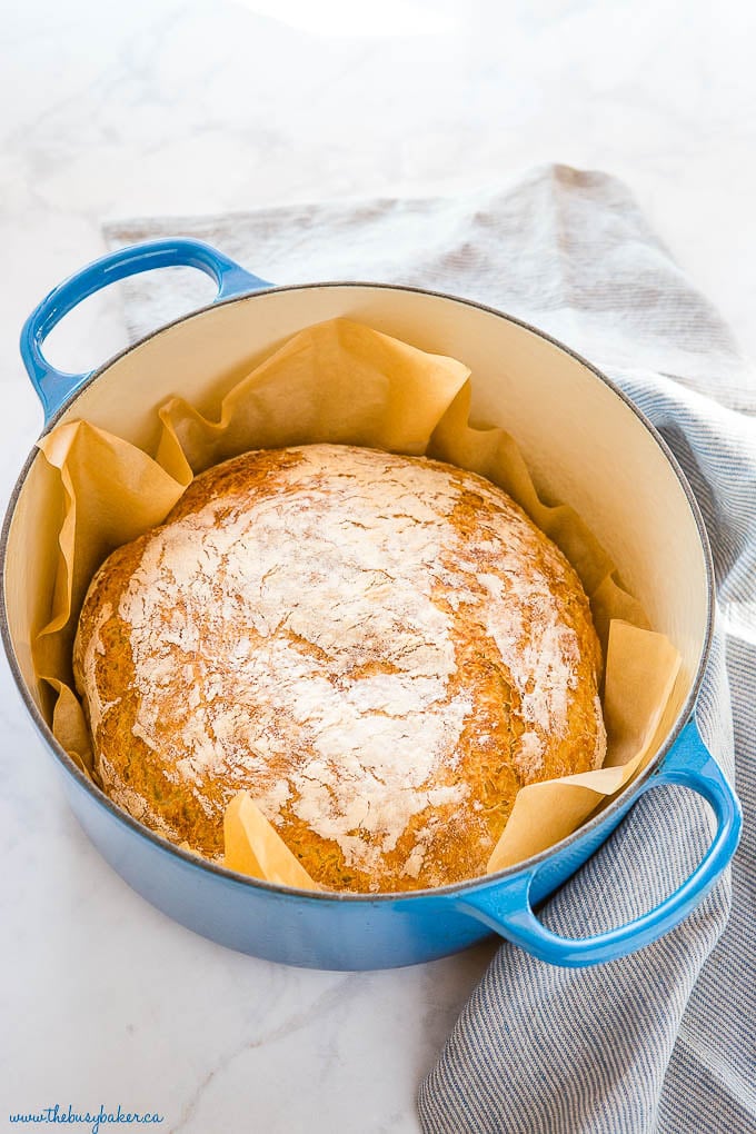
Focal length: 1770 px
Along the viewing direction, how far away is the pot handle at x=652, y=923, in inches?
22.7 in
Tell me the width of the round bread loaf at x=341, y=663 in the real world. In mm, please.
194 mm
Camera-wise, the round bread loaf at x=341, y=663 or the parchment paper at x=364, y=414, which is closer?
the round bread loaf
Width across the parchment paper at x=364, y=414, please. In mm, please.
269 mm
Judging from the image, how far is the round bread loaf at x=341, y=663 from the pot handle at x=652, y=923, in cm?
15.3 cm
